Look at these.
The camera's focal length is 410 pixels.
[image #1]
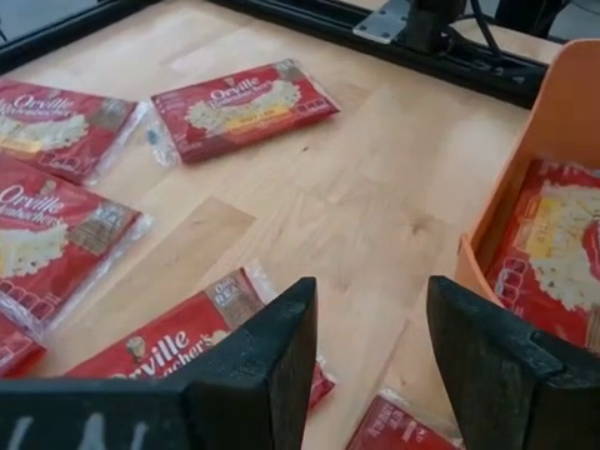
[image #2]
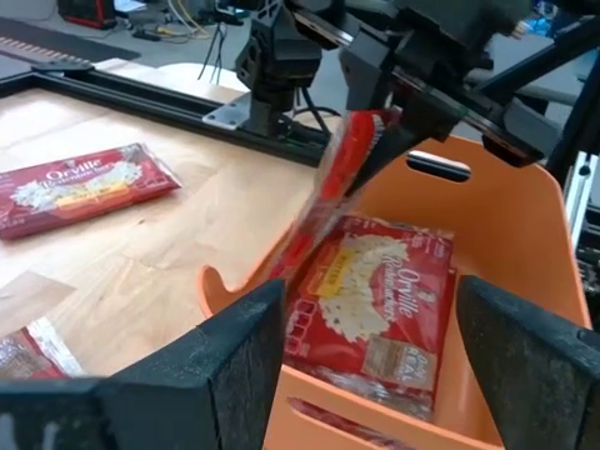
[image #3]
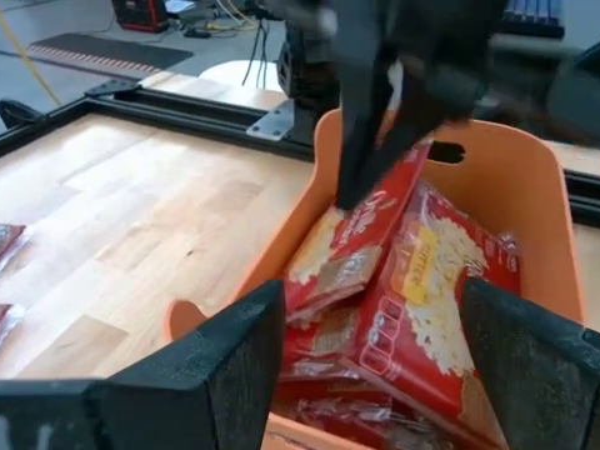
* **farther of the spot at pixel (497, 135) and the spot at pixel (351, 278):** spot at pixel (497, 135)
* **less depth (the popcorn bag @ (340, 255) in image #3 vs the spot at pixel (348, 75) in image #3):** spot at pixel (348, 75) in image #3
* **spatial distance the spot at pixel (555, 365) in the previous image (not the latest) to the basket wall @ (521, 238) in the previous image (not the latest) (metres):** 0.293
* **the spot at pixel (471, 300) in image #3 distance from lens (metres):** 0.095
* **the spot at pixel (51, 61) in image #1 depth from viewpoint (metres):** 0.480
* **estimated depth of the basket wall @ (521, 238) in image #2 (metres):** 0.319
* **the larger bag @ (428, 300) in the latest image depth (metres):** 0.214
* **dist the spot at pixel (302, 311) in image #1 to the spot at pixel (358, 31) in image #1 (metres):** 0.479
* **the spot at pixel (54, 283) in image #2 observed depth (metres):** 0.336
